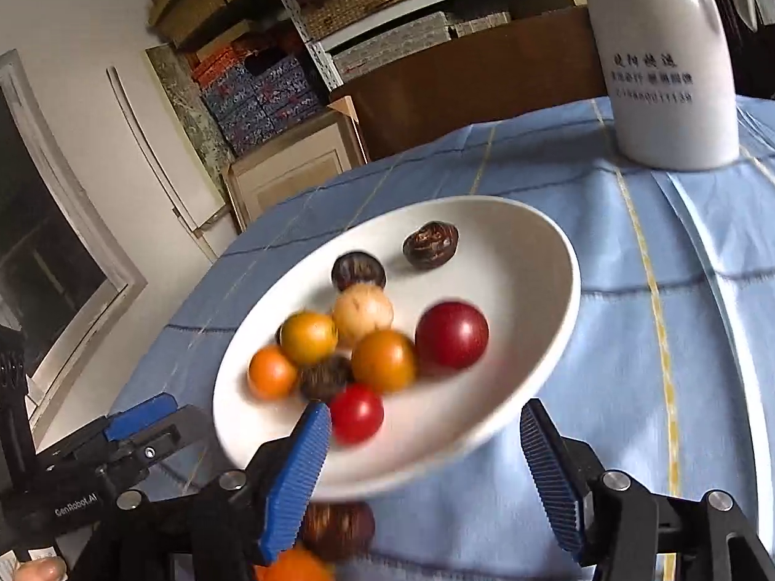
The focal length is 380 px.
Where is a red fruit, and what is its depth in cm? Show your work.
Pixel: (453, 331)
Endpoints: (415, 335), (488, 335)
Apparent span = 488 - 415 = 73 px
True span ≈ 3.8 cm
Depth = focal length * true span / apparent span = 380 * 3.8 / 73 = 19.8 cm
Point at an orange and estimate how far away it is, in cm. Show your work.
Pixel: (385, 364)
Endpoints: (352, 368), (414, 355)
Apparent span = sqrt((414 - 352)^2 + (368 - 355)^2) = 63 px
True span ≈ 3.4 cm
Depth = focal length * true span / apparent span = 380 * 3.4 / 63 = 20.5 cm
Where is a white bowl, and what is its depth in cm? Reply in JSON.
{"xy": [515, 264], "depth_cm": 25.3}
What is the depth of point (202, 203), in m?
1.303
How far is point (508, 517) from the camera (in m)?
0.144
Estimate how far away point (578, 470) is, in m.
0.079
